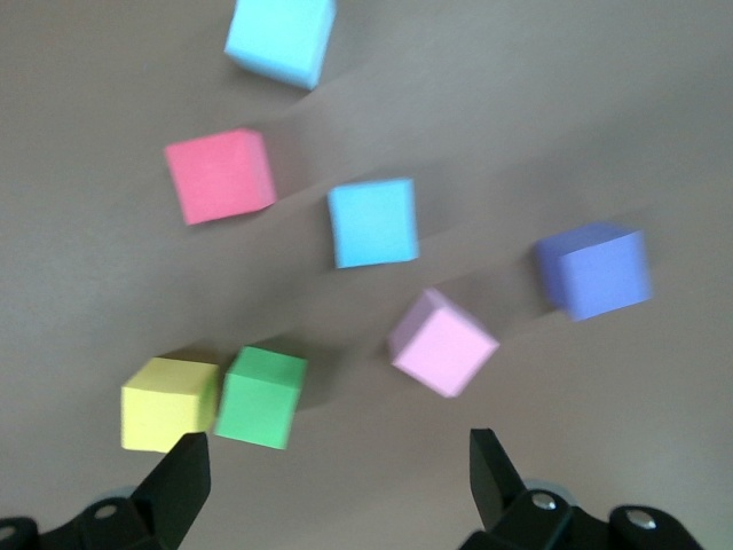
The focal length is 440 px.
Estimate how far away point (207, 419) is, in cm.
41.1
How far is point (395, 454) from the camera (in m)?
0.462
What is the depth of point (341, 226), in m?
0.341
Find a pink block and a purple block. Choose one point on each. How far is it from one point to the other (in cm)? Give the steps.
Pink block: at (442, 343), depth ~ 36.6 cm
Purple block: at (593, 270), depth ~ 35.7 cm
Offset in the image plane ~ 13.5 cm
Depth offset = 36.6 - 35.7 = 0.9 cm
Straight-line distance = sqrt(offset in the image plane**2 + depth offset**2) = sqrt(13.5**2 + 0.9**2) = 13.5 cm
